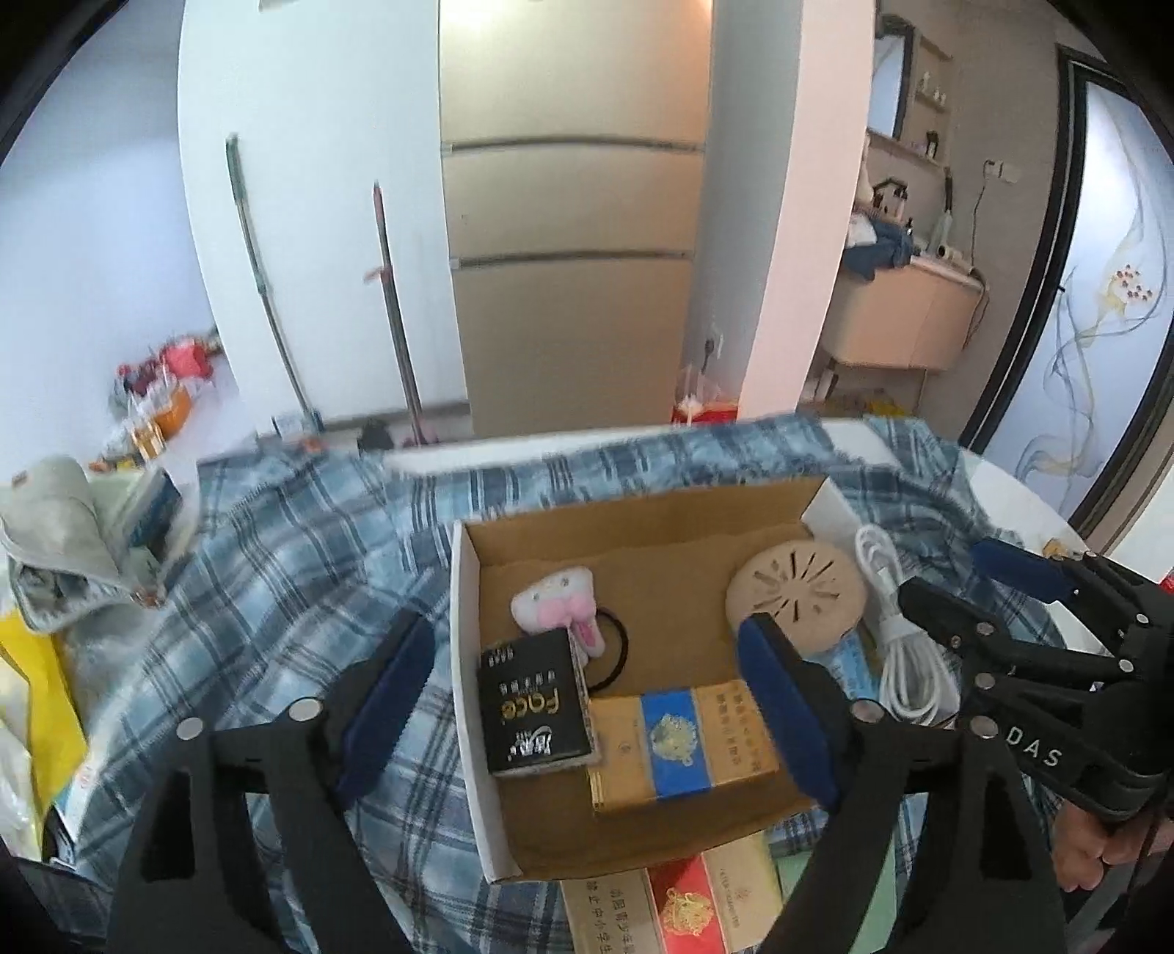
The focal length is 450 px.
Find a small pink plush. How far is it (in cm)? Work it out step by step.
Location: (560, 597)
Endpoints: (517, 623), (596, 610)
Size in the image = sqrt((596 - 517)^2 + (623 - 610)^2) = 80 px
True size: about 4.0 cm
Distance from the camera = focal length * true size / size in the image = 450 * 4.0 / 80 = 22.5 cm
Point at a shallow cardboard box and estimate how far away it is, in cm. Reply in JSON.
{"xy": [662, 558], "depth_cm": 27.5}
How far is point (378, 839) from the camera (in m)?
0.145
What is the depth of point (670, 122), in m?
0.646
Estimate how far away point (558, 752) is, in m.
0.161
